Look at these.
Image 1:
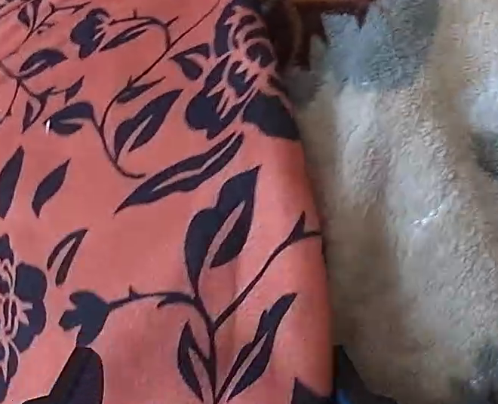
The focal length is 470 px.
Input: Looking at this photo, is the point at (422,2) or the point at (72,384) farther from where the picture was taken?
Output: the point at (422,2)
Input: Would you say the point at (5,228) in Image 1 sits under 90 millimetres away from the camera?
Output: no
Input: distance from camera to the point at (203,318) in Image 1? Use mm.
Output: 126 millimetres
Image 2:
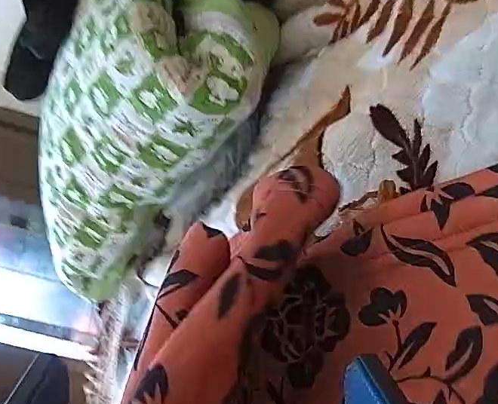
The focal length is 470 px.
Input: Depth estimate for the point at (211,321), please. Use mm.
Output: 171 millimetres
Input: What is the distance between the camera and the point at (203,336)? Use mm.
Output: 168 millimetres
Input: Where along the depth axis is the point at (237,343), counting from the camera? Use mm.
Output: 172 millimetres
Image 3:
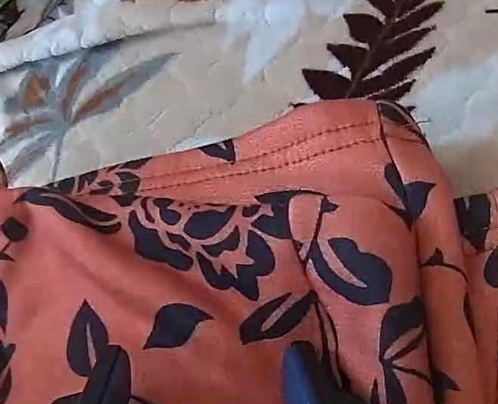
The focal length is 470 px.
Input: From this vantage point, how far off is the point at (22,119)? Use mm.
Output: 305 millimetres
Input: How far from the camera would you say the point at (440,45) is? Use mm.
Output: 180 millimetres
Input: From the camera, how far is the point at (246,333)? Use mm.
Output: 118 millimetres
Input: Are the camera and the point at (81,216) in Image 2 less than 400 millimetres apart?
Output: no
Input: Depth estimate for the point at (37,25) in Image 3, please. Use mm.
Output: 371 millimetres
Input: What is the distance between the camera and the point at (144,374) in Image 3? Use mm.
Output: 117 millimetres
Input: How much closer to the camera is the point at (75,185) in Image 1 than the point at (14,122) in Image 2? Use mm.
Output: 933 millimetres
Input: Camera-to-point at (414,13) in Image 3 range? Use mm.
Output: 193 millimetres
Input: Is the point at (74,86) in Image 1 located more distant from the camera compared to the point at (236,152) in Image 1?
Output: yes
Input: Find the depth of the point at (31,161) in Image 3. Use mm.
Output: 273 millimetres
